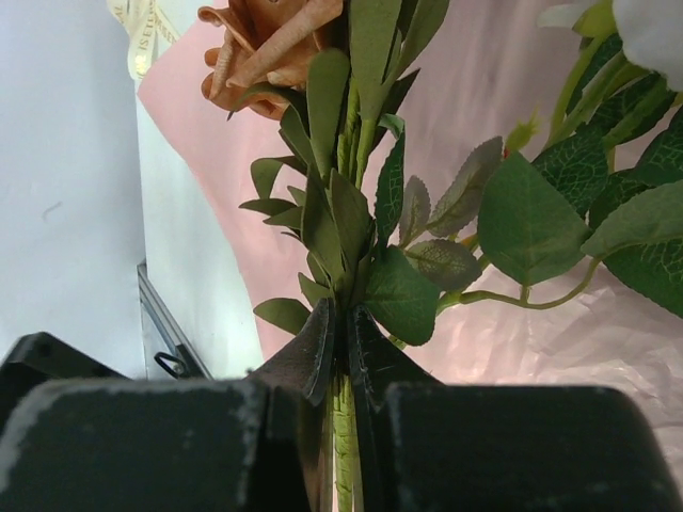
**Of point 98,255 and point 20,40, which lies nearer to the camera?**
point 20,40

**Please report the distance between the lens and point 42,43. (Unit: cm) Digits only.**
51.1

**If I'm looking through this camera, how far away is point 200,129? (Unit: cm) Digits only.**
32.6

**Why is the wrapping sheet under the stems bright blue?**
The sheet under the stems is actually pale pink, not bright blue.

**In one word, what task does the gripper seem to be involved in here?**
Bouquet-making

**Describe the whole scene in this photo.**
A dark gripper is closed around a green stem with many leaves, below an orange rose-like flower. Beneath it is a pale pink sheet, with more leafy stems and part of a white flower on the right. A light-coloured surface and a strip of printed ribbon can be seen on the left.

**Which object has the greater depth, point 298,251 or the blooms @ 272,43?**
point 298,251

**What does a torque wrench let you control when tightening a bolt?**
How much turning force is applied

